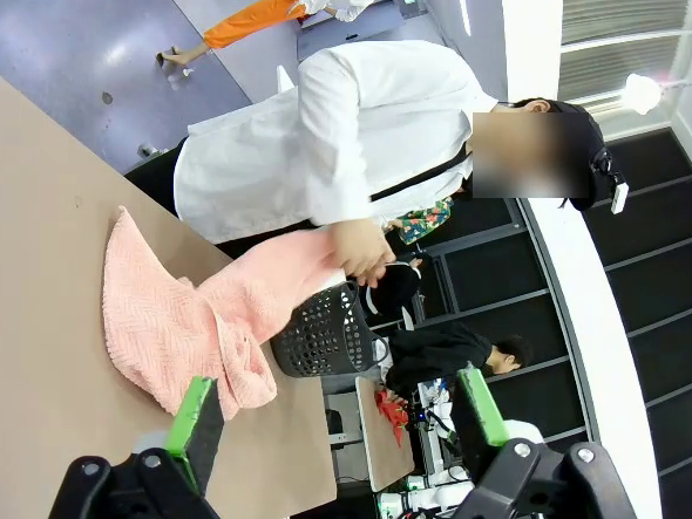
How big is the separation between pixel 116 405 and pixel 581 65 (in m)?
4.550

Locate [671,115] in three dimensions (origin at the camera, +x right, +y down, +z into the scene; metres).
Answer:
(4.094, -1.824, 4.003)

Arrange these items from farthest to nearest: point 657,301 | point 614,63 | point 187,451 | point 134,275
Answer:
1. point 657,301
2. point 614,63
3. point 134,275
4. point 187,451

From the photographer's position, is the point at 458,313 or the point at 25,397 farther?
the point at 458,313

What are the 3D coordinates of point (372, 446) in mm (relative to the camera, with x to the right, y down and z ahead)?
(136, 945, 2001)

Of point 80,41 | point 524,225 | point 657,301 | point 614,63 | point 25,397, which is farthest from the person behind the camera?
point 524,225

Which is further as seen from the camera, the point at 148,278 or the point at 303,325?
the point at 303,325

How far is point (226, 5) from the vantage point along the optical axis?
366.6cm

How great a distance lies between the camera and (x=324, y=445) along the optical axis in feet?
3.808

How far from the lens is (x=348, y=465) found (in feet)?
8.032

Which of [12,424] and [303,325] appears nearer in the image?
[12,424]

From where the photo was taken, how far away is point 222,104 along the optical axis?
10.727ft

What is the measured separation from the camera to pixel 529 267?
15.519 feet

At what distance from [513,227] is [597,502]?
17.249ft

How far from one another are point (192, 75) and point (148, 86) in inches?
26.58

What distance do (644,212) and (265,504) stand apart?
5064 mm

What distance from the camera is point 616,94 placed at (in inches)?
149.63

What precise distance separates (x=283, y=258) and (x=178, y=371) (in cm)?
25.7

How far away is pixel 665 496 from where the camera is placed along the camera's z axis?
3.041 metres

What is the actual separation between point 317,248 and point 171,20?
115.26 inches

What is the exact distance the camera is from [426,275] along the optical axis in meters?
5.214

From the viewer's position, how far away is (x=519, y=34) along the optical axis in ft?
9.361

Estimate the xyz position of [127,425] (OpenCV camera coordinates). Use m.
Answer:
(-0.306, 0.233, 0.510)
